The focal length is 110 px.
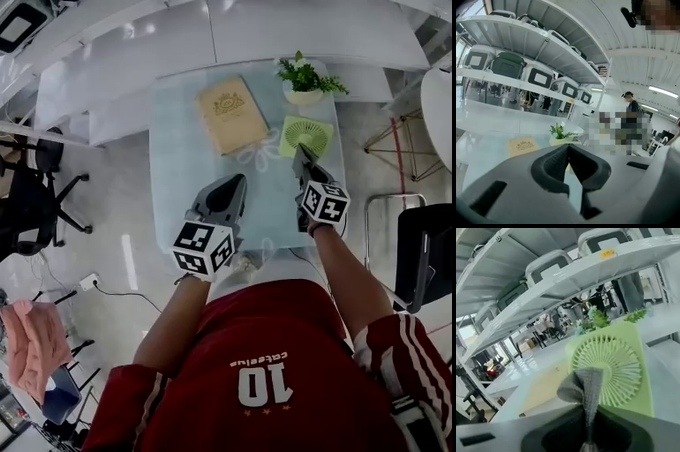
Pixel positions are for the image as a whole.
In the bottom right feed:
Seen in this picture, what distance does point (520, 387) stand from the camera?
515mm

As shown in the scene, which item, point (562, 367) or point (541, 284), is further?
point (541, 284)

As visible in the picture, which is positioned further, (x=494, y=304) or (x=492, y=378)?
(x=492, y=378)

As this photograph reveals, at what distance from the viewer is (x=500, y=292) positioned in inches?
29.81

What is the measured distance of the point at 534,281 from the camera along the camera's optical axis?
0.641 metres

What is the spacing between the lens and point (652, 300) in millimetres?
2485

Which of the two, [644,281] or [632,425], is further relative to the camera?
[644,281]

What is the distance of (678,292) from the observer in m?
0.643

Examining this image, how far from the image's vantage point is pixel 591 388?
88 mm

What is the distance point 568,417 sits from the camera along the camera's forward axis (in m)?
0.069

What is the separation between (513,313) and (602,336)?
1.709ft

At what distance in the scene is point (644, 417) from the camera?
5.3 cm

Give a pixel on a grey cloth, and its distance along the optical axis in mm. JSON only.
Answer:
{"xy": [587, 386], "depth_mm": 91}

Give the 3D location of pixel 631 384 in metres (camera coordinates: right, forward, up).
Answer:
(0.084, 0.118, -0.059)

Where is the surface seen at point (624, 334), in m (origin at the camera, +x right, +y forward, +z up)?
(0.075, 0.132, 0.009)

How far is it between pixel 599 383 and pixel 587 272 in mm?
592

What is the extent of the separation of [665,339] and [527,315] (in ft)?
5.019

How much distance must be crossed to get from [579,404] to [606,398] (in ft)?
0.218
